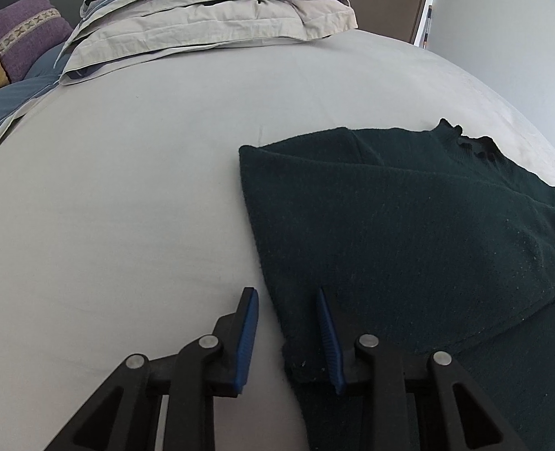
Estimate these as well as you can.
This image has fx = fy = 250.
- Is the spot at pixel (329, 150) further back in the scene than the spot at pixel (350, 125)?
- no
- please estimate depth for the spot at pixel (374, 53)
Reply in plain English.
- The spot at pixel (374, 53) lies at roughly 50.1 centimeters from the camera.
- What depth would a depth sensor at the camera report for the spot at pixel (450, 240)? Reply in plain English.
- Looking through the camera, the spot at pixel (450, 240) is about 13.1 centimeters away.
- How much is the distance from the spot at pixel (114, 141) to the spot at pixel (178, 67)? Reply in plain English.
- Measured point to point, the spot at pixel (114, 141) and the spot at pixel (178, 67) are 22.3 centimeters apart.
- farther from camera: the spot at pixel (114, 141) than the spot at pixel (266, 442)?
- yes
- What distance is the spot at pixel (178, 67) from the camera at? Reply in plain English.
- The distance from the camera to the spot at pixel (178, 67) is 33.4 centimeters.
